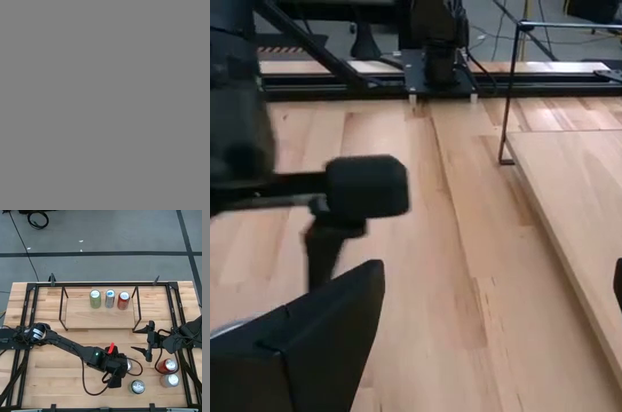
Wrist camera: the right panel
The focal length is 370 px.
The TCP must translate sideways to align with the shelf deck at <598, 195>, by 12.8cm right.
The gripper's remaining advance to be level with the shelf deck at <598, 195> is 28.6cm.
